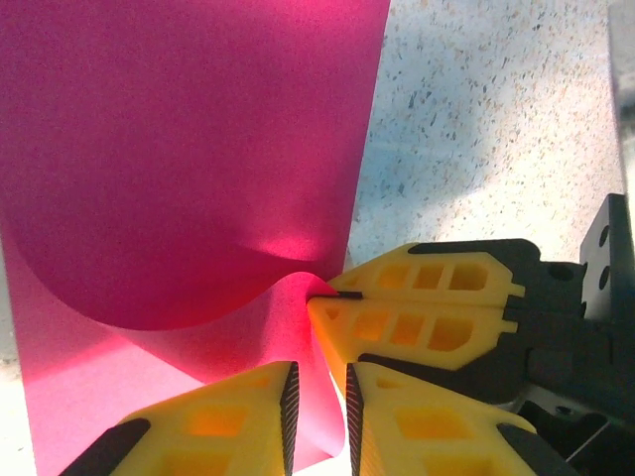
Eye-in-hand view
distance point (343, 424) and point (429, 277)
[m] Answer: 0.09
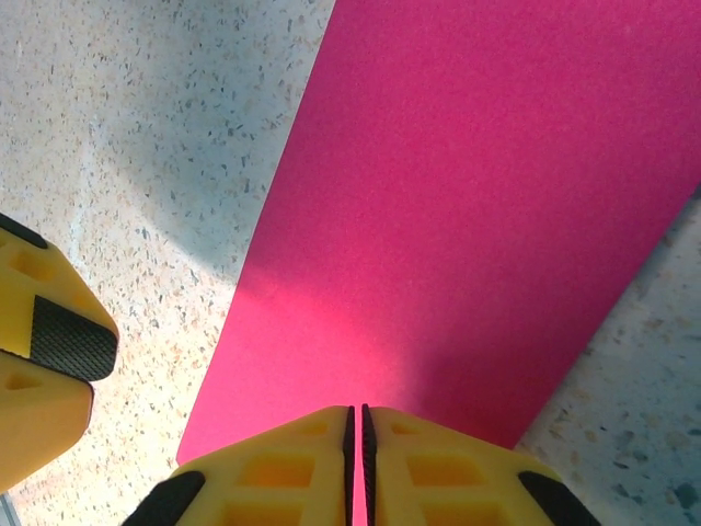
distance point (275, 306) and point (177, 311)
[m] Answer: 0.06
